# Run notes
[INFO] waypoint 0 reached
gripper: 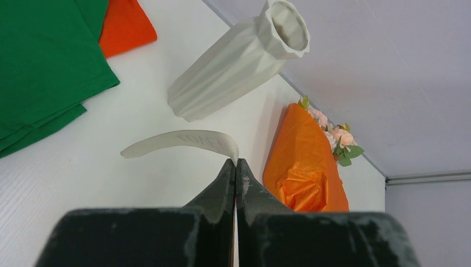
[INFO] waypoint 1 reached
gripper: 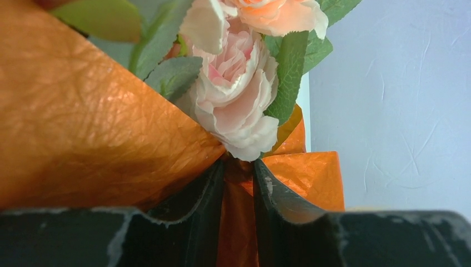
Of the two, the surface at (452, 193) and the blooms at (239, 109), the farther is the surface at (452, 193).
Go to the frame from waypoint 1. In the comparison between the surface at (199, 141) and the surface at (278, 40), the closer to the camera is the surface at (199, 141).
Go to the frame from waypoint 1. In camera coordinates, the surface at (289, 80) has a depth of five inches.
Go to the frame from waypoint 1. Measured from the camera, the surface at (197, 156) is four inches away.
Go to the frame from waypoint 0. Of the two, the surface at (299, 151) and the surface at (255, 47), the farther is the surface at (299, 151).
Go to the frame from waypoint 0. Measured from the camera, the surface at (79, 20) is thirteen inches away.
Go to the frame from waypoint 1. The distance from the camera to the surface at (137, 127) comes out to three inches.
